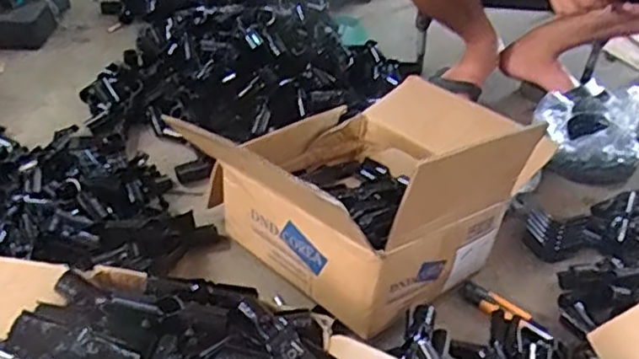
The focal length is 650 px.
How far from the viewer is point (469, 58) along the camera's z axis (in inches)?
52.60

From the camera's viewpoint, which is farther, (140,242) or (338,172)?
(338,172)

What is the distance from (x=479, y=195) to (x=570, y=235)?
0.910 ft

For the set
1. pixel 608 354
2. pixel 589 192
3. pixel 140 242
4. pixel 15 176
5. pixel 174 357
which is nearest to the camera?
pixel 174 357

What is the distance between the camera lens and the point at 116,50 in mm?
1459

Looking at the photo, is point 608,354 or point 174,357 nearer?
point 174,357

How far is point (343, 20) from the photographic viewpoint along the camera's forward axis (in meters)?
1.682

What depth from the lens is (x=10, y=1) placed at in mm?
1464

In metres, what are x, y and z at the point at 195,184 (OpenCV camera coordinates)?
(-0.215, 0.008, 1.122)

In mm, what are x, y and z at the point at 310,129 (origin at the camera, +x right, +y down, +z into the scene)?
(-15, -86, 1103)

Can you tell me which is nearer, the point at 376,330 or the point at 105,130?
the point at 376,330

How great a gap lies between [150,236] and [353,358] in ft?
1.255

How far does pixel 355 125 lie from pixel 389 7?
76.9cm

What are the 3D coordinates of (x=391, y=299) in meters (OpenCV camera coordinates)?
(0.093, 0.155, 0.832)

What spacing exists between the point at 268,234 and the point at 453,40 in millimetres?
739

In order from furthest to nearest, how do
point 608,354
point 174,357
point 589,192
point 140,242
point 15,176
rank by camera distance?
point 589,192 → point 15,176 → point 140,242 → point 608,354 → point 174,357

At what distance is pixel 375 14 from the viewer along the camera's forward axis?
1750mm

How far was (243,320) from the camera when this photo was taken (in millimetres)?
712

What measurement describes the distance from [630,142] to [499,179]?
454 mm

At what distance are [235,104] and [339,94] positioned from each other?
200mm

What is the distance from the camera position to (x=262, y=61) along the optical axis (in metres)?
1.200

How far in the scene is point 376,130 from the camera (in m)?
1.133

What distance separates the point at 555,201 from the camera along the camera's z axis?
1.137m
